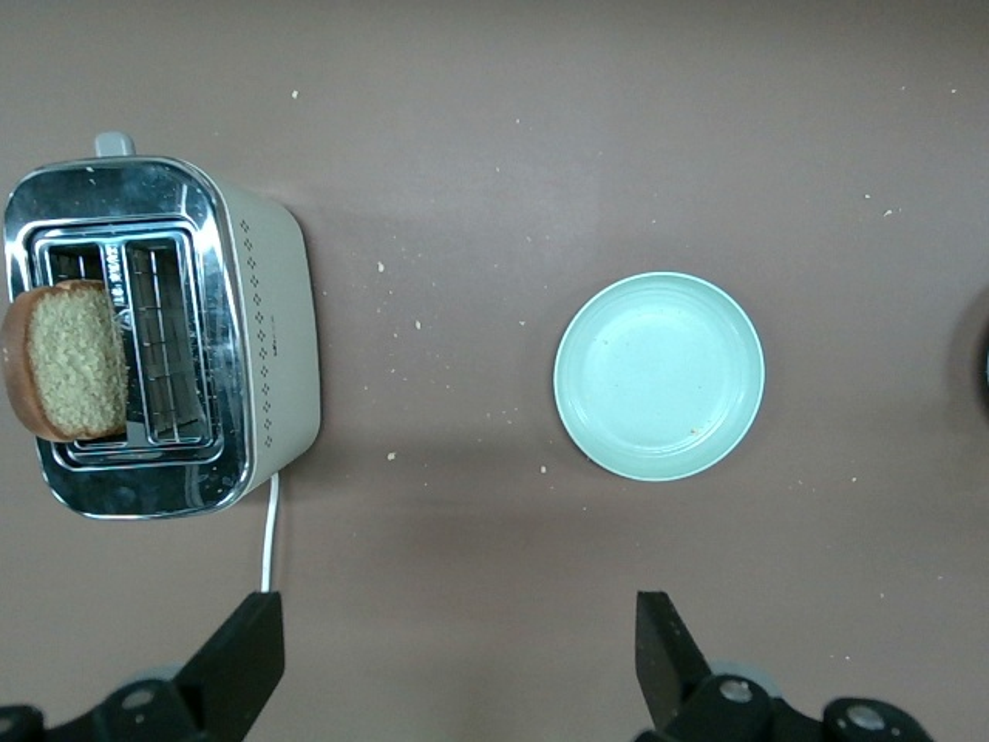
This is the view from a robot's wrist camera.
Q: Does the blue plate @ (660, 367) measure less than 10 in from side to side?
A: yes
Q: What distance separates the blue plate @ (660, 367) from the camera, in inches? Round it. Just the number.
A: 23
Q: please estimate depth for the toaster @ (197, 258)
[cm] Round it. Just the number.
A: 39
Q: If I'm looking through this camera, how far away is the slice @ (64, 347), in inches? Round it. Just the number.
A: 15
